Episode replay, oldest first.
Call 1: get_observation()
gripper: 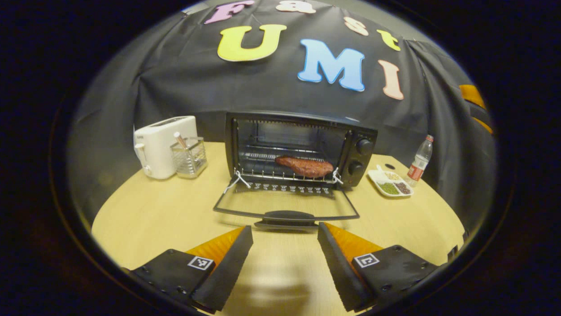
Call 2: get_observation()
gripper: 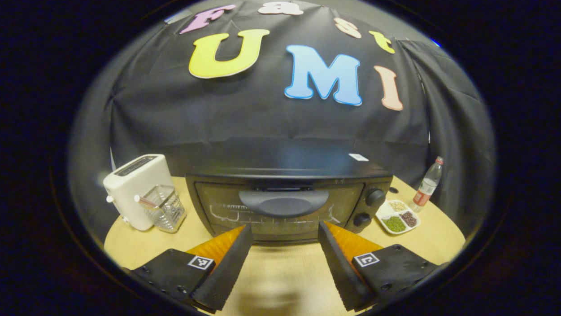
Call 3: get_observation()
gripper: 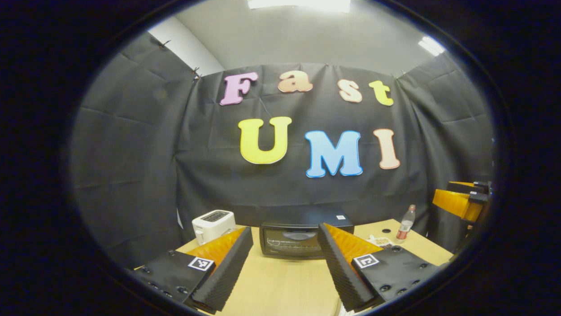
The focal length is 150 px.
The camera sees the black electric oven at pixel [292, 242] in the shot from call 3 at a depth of 46.0cm.
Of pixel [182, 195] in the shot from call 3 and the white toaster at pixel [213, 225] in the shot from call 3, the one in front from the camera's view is the white toaster at pixel [213, 225] in the shot from call 3.
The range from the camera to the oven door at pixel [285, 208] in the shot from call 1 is 30.7cm.
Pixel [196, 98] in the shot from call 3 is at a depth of 104.4cm.
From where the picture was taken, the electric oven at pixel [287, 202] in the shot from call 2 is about 18.3cm away.
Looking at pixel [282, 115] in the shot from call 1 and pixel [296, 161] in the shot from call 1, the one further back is pixel [296, 161] in the shot from call 1.
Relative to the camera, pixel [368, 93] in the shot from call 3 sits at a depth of 92.3cm.
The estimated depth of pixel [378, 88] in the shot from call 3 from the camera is 92.5cm.
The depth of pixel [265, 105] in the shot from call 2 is 49.3cm.
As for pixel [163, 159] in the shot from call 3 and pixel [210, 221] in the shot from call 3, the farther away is pixel [163, 159] in the shot from call 3.
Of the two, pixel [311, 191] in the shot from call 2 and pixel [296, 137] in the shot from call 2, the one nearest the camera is pixel [311, 191] in the shot from call 2.
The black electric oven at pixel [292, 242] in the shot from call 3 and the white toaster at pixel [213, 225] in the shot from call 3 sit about 34.2cm from each other.
